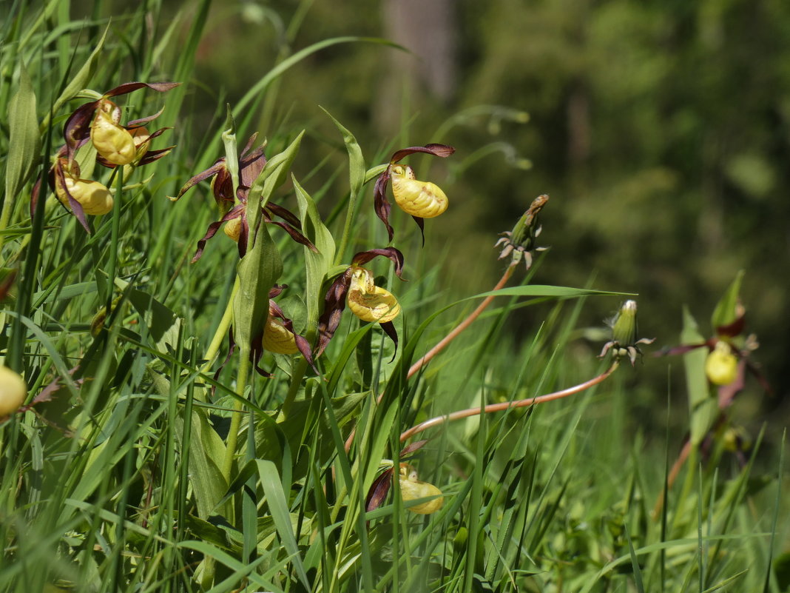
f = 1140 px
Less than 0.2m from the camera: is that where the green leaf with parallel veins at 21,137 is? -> no
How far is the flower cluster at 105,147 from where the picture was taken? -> about 0.610m
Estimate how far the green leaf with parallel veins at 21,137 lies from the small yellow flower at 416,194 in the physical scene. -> about 0.214m
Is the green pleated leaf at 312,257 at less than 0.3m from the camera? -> no
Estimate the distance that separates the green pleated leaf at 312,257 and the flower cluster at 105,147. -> about 0.126m
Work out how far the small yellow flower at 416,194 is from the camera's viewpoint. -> about 0.631m
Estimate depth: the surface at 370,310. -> about 0.604m
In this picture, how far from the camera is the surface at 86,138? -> about 0.627m
